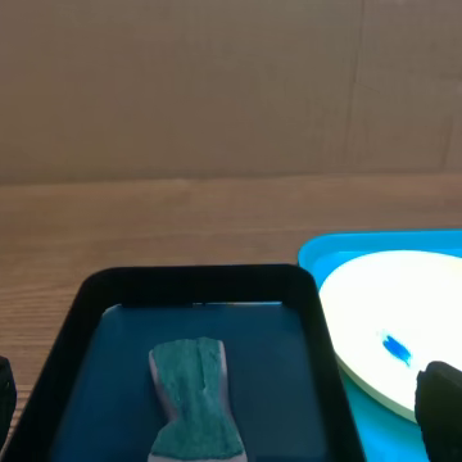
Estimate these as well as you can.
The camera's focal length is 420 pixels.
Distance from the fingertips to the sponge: 0.160 m.
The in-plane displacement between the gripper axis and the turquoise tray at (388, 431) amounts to 0.108 m right and 0.155 m down.
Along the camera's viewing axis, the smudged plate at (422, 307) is 0.351 m out.
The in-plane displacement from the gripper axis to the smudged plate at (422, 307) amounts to 0.175 m right and 0.140 m down.
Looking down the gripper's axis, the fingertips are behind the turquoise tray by 0.108 m.
